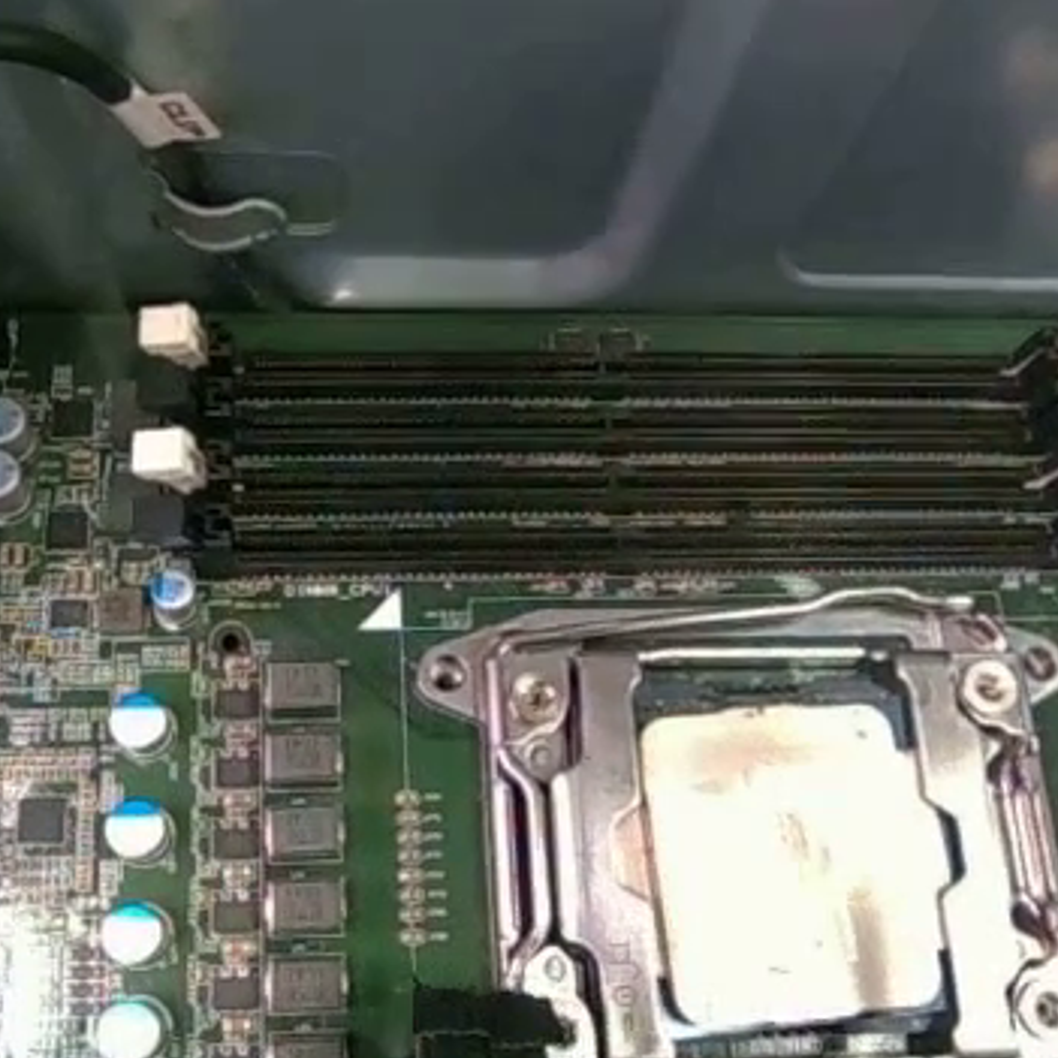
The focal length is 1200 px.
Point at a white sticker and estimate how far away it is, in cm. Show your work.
Pixel: (161, 119)
Endpoints: (120, 122), (204, 110)
Apparent span = √((204 − 120)² + (122 − 110)²) = 85 px
Physical span ≈ 1.1 cm
Depth = focal length × physical span ÷ apparent span = 1200 × 1.1 ÷ 85 = 15.5 cm
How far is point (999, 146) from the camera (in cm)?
17.0
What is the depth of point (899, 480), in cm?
19.6
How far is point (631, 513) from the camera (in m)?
0.192
